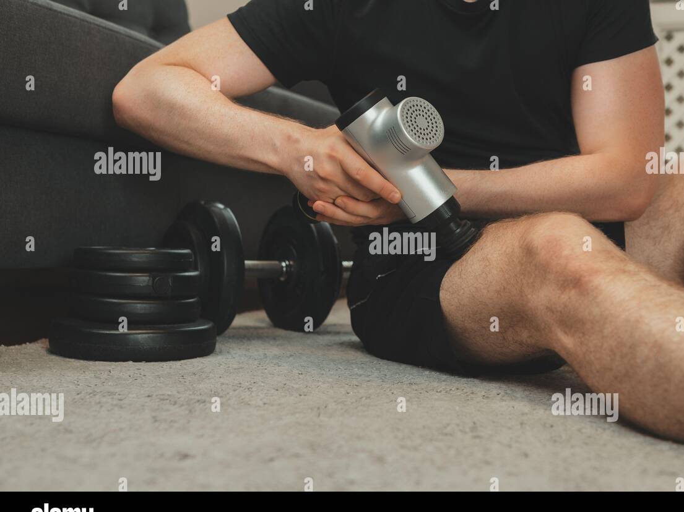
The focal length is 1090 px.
how wide the silver massage gun is? Answer: 20cm
Could you work out the distance between the dumbbell located at (277, 269) and the black weight plate located at (131, 341)? Answer: 37cm
How far off is the black shorts from whoever took this picture? Answer: 129cm
The silver massage gun located at (406, 163) from the black shorts located at (415, 310), distance? Answer: 19cm
